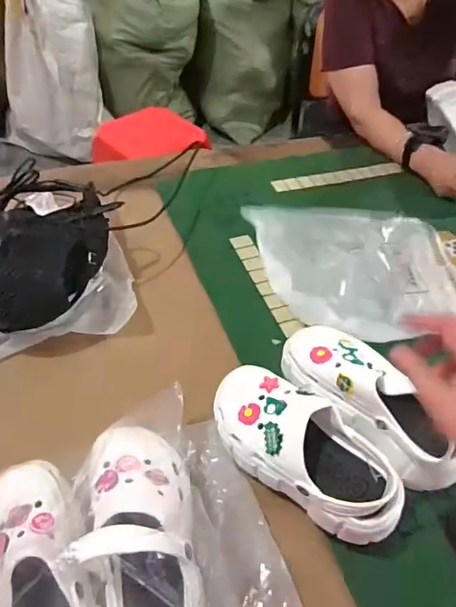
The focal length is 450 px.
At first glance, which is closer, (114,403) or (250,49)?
(114,403)

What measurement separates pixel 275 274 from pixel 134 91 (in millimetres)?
1798

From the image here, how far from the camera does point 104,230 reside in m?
0.720

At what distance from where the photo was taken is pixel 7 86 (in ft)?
6.945

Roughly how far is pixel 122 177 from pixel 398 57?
77.8cm

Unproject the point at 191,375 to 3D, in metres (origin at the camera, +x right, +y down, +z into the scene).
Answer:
(-0.068, 0.138, 0.833)

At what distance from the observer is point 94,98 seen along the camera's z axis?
2117 millimetres

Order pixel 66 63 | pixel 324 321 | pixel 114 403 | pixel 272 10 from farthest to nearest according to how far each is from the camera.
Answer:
1. pixel 272 10
2. pixel 66 63
3. pixel 114 403
4. pixel 324 321

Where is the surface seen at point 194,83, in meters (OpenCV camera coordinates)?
(-0.176, -1.138, 2.454)

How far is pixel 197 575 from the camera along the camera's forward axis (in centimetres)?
42.8

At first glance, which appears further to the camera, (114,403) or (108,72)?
(108,72)

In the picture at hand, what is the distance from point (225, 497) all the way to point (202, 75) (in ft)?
7.758

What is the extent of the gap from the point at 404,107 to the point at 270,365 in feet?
3.233

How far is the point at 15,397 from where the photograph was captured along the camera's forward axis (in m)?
0.683

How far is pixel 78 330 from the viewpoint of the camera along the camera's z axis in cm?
68.3

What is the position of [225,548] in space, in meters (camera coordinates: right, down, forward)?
(-0.003, 0.279, 0.488)

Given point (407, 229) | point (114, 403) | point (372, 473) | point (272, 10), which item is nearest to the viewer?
point (372, 473)

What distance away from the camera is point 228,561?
48.1 centimetres

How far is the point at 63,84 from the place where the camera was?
2.022 m

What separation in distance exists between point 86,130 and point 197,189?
145.6cm

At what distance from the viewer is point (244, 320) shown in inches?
28.15

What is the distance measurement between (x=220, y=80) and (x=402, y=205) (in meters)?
1.730

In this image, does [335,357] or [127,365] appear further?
[127,365]
